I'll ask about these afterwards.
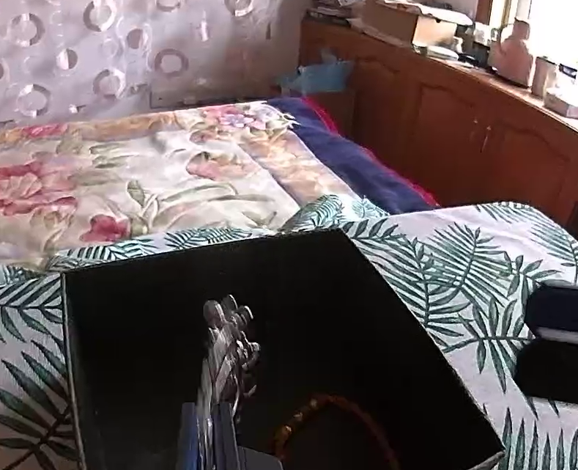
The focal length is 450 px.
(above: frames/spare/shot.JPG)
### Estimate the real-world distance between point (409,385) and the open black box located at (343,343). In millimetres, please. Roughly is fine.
48

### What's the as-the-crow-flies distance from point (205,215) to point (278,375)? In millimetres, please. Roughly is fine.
675

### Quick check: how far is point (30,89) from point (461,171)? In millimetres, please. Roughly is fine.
1719

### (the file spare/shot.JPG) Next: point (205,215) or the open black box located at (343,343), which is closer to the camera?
open black box located at (343,343)

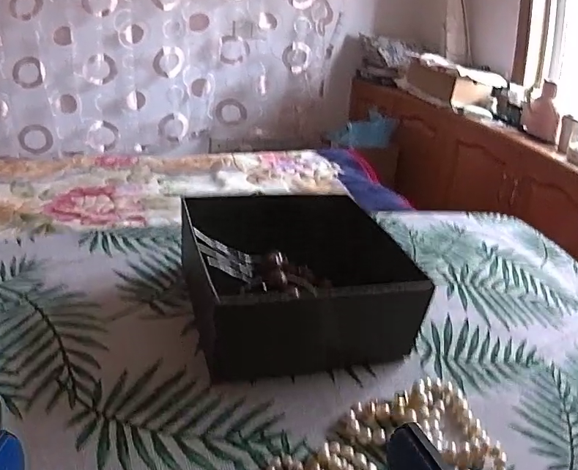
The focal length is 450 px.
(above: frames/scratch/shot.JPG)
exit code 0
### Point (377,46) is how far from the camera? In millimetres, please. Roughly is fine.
2146

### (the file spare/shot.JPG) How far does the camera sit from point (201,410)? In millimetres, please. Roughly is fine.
108

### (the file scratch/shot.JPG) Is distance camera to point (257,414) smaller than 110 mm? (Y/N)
N.

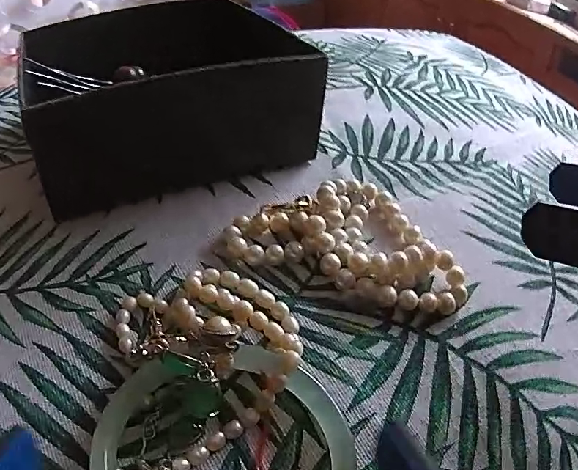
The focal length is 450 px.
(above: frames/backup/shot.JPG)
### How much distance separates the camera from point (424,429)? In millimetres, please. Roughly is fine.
126

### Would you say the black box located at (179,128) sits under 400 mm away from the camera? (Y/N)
Y.

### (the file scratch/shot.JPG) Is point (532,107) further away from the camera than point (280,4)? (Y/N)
N.

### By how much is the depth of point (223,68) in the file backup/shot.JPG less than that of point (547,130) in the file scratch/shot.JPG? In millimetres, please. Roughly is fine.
1362

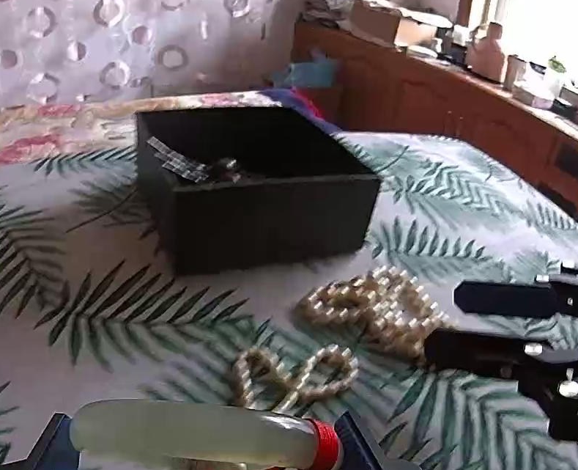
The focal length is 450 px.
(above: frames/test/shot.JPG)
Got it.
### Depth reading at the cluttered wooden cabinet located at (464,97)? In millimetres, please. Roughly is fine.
1492

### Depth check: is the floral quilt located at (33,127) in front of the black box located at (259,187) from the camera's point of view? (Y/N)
N.

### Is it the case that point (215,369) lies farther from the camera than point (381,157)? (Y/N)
N.

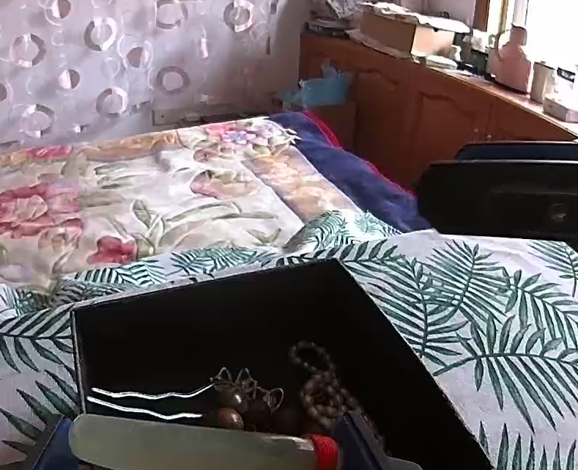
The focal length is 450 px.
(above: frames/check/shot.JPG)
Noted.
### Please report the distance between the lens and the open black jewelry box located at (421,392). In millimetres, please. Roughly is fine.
166

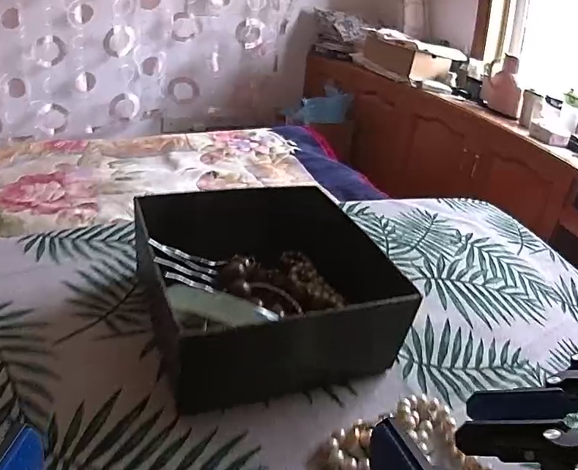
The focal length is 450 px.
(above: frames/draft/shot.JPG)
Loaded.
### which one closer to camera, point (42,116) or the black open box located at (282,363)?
black open box located at (282,363)

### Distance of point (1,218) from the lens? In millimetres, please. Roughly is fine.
847

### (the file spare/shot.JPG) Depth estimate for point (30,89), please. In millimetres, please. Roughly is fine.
1623

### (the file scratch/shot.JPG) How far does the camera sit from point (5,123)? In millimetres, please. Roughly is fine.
1726

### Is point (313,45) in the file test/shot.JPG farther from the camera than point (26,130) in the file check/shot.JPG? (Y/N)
Y.

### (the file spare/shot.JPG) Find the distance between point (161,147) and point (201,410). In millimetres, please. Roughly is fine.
1076

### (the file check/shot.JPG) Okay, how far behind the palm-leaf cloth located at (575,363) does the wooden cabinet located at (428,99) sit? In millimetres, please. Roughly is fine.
1304

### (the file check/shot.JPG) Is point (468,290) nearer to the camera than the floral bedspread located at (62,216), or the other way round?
point (468,290)

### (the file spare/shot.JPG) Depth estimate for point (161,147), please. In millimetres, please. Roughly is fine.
1106

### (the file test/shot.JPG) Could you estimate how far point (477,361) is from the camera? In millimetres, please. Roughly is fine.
164

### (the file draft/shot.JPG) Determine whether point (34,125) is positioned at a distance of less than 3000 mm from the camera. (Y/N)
Y.

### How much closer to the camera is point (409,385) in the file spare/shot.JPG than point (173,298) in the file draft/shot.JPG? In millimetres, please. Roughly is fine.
30

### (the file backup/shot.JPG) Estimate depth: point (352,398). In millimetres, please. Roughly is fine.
131

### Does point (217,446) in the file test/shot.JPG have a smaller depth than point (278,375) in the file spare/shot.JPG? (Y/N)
Y.

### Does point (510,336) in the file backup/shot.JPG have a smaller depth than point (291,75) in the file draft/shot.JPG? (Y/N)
Y.

